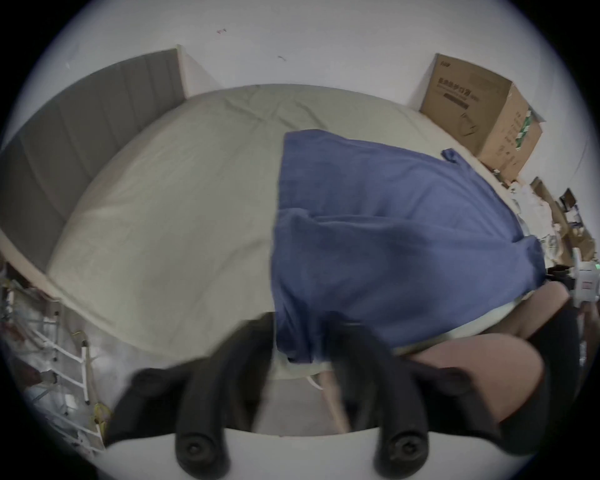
distance from camera to pixel (172, 327)?
[A] 0.18m [B] 0.13m
Answer: [B] 0.13m
Work out which of pixel (374, 105) and pixel (318, 134) is closer to the camera.
[A] pixel (318, 134) [B] pixel (374, 105)
Answer: [A] pixel (318, 134)
Depth to pixel (218, 303), please.
[A] 0.31m [B] 0.14m
Answer: [B] 0.14m
What is the direct line distance between pixel (318, 134) and pixel (366, 122)?
[A] 0.03m [B] 0.21m [C] 0.06m [D] 0.11m
Answer: [B] 0.21m
Can you tell if pixel (228, 296) is more than 0.28m away from the camera?
[A] No [B] Yes
Answer: [A] No
